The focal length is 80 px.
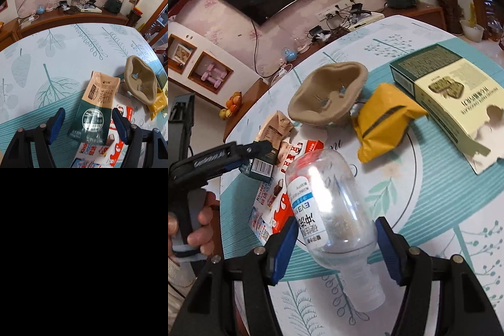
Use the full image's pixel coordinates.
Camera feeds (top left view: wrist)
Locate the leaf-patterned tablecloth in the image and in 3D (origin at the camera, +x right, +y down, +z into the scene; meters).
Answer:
[47,72], at (-0.074, -0.024, 0.156)

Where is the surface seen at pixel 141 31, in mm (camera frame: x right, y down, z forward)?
(1274, -1215, 1292)

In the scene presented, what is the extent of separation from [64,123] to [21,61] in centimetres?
16.9

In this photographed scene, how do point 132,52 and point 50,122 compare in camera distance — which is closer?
point 50,122

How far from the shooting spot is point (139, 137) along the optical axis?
5.1cm

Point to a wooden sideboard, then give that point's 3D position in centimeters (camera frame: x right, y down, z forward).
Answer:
[60, 21], at (-27.5, -72.0, 74.6)

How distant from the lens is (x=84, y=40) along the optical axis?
0.662 feet

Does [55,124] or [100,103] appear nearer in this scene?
[55,124]

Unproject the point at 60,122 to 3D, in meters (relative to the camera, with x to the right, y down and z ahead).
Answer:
(-0.030, 0.049, 0.096)

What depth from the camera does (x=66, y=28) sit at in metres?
0.210

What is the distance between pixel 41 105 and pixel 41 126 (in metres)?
0.072

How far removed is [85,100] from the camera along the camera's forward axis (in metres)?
0.113

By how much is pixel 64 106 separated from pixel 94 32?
0.226 meters

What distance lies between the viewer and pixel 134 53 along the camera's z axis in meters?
0.225

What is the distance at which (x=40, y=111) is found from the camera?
0.425 ft

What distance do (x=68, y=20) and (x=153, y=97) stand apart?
1.071 meters

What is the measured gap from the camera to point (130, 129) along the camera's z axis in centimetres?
6.6

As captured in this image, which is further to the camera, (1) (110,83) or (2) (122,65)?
(2) (122,65)

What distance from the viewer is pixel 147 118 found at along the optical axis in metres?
0.158
